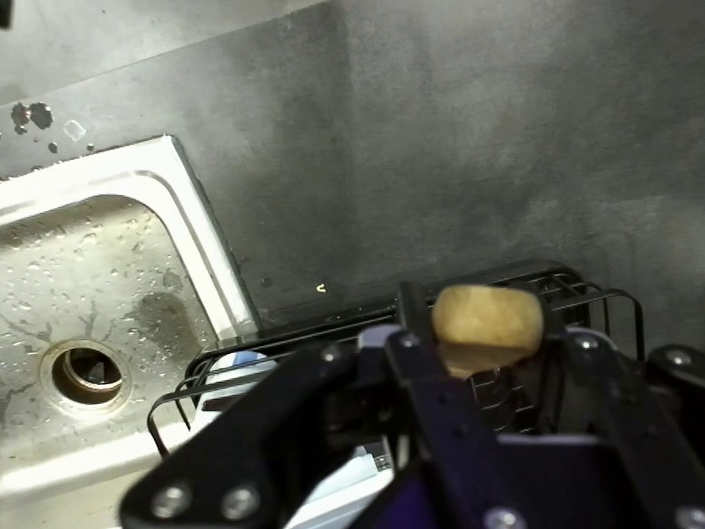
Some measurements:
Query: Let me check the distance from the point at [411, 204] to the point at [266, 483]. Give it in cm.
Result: 42.8
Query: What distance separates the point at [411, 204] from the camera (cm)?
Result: 49.8
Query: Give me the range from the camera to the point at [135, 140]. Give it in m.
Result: 0.465
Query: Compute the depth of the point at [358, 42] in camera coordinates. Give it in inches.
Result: 17.3
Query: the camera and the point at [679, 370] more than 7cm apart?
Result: yes
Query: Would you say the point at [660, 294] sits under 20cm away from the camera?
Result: no
